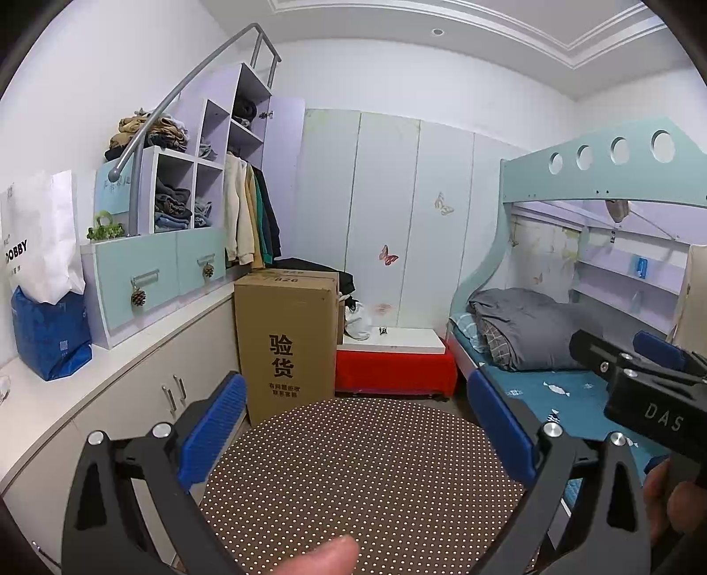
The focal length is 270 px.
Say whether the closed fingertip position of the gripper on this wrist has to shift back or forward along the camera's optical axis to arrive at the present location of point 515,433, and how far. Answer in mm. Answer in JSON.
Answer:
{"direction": "back", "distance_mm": 64}

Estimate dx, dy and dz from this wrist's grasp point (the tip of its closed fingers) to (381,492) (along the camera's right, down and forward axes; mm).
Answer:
(44, 288, 226)

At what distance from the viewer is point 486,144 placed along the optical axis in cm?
155.2

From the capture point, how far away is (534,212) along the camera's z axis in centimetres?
161.7

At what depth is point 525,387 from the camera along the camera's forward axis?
110.3cm

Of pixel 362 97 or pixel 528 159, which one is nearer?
pixel 528 159

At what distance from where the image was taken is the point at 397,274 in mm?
1820

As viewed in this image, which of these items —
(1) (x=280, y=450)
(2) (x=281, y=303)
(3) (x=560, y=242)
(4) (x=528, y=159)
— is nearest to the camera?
(1) (x=280, y=450)

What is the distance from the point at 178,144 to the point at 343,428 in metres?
1.074

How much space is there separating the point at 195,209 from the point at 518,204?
1.979m

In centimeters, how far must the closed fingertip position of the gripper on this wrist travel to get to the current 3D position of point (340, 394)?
169.6

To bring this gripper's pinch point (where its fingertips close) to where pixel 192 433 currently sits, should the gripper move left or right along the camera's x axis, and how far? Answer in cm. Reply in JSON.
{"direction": "left", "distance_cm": 5.1}

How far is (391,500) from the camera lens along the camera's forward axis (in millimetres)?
341

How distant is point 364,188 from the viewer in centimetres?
167.2

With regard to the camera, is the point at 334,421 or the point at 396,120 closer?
the point at 334,421

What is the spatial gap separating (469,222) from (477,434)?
1552 millimetres

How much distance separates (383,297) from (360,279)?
0.201 m

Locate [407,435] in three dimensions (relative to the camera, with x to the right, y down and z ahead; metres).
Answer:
(0.107, 0.288, 0.497)

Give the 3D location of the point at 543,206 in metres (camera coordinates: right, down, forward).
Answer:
(1.402, -0.656, 1.585)

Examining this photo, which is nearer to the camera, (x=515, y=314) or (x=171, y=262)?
(x=171, y=262)

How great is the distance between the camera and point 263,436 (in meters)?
0.461

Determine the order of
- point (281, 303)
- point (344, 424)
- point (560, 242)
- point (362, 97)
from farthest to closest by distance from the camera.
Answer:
point (560, 242) > point (362, 97) > point (281, 303) > point (344, 424)

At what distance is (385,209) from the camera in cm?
170.8

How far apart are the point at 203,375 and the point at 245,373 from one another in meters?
0.352

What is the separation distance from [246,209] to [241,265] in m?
0.310

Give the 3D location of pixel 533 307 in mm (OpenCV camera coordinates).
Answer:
(1158, 78, 1494)

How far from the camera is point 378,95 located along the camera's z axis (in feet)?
4.902
